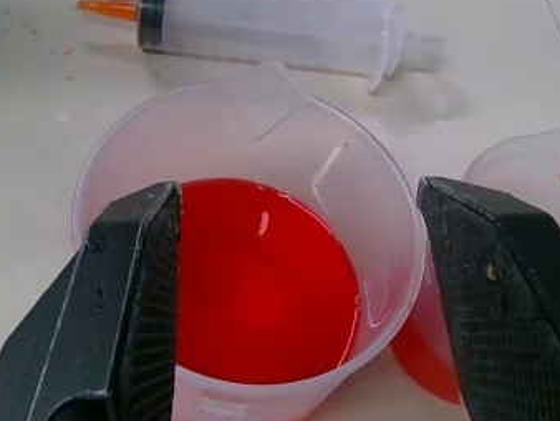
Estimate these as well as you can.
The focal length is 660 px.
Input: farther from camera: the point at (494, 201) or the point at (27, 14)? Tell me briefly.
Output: The point at (27, 14), by depth.
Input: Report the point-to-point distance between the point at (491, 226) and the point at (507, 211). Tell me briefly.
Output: roughly 0.4 cm
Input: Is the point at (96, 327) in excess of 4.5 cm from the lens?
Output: yes
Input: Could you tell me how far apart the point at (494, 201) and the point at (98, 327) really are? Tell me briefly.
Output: Just about 5.1 cm.
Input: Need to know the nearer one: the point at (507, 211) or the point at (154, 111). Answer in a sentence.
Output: The point at (507, 211) is closest.
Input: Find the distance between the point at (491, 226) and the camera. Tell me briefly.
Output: 7.8 cm or so.
